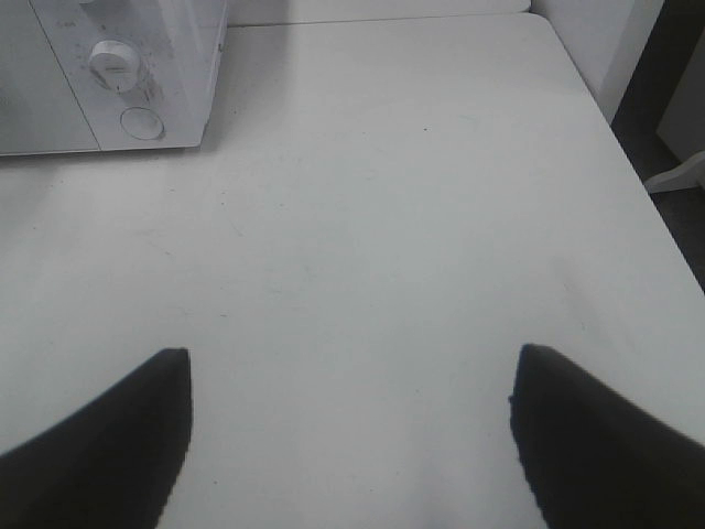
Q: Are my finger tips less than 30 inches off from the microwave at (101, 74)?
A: Yes
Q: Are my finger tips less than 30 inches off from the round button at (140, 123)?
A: Yes
